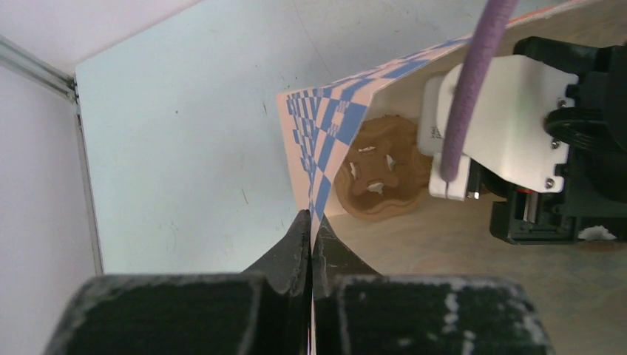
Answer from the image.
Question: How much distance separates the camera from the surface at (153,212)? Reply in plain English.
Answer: About 48.4 centimetres.

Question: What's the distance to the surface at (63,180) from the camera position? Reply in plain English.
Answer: Close to 54.5 centimetres.

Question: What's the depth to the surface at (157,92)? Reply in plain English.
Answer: It's 54.5 centimetres away.

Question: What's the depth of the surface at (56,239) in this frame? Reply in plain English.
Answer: 48.9 centimetres, roughly.

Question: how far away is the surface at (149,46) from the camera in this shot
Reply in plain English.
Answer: 57.8 centimetres.

